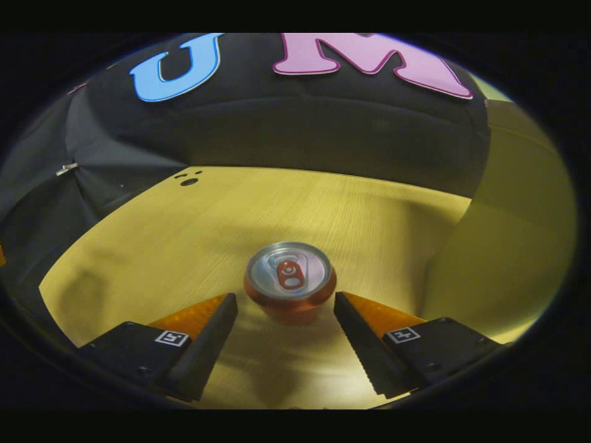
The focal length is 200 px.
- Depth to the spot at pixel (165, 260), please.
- Approximately 11.0 in.
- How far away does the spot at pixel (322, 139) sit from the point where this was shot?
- Maybe 16.5 in.
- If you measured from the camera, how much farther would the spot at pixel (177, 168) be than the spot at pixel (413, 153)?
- Roughly 10.6 in farther from the camera.
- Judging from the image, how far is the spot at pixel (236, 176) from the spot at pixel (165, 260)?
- I get 14.0 in.
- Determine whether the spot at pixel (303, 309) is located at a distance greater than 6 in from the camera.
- nope
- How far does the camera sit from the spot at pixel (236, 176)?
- The depth is 21.5 in.
